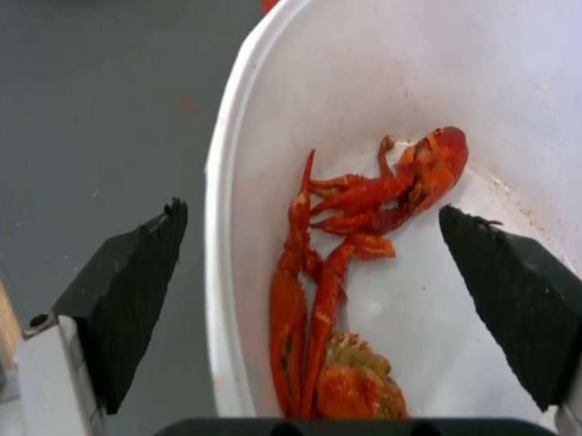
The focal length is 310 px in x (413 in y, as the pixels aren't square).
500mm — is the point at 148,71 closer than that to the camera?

yes

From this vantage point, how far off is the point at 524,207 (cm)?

approx. 20.4cm

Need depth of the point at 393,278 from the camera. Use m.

approx. 0.182m

